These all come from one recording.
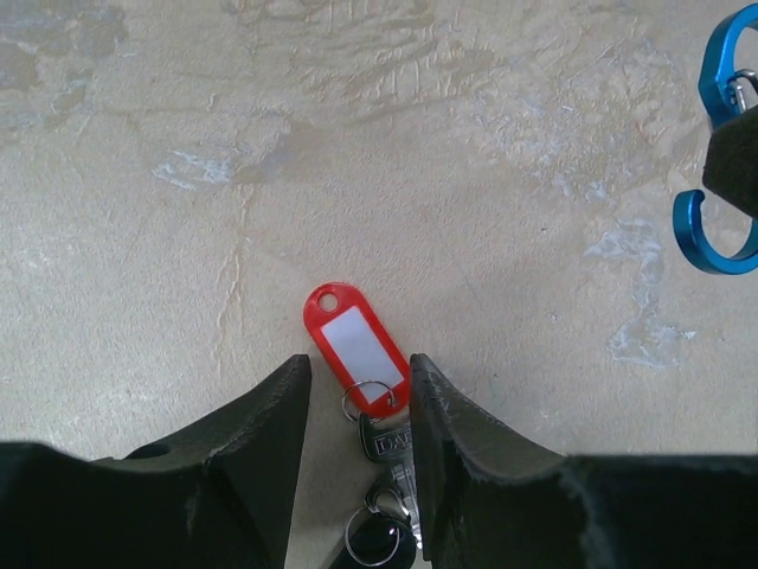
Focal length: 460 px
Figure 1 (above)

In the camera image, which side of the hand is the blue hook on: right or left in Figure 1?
right

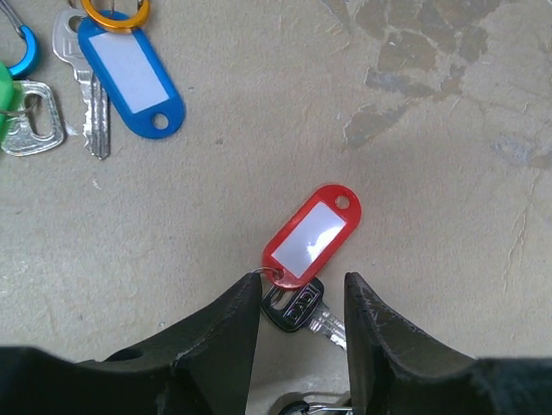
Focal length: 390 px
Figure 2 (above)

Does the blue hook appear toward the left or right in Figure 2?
left

